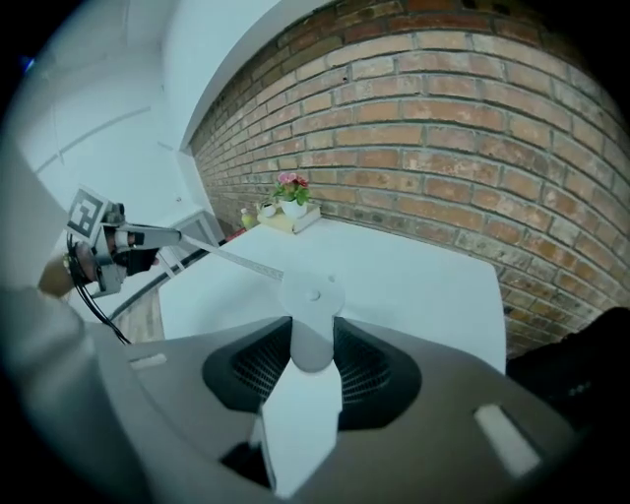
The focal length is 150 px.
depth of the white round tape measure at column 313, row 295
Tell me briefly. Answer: About 11.3 cm.
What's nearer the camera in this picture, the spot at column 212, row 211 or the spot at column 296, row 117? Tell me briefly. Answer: Going with the spot at column 296, row 117.
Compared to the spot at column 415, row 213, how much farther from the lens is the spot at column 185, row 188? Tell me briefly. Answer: Roughly 105.1 cm.
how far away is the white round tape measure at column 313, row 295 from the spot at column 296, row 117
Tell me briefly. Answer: Straight line: 55.7 cm.
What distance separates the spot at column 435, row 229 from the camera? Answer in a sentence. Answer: That's 33.1 cm.
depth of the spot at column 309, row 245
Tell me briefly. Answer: Roughly 43.4 cm.
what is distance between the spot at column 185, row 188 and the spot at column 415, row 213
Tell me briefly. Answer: Somewhere around 221.8 cm.
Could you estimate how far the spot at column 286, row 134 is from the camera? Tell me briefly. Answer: Roughly 46.5 cm.
